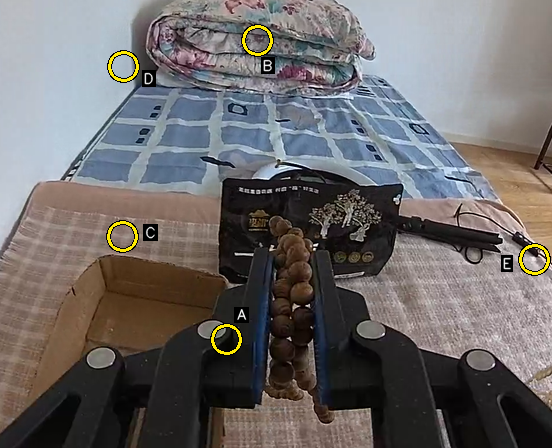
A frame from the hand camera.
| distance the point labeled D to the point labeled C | 26 inches |
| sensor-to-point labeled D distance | 36 inches |
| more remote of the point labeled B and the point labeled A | the point labeled B |
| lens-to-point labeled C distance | 20 inches |
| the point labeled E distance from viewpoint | 23 inches |
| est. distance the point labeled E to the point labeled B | 38 inches |
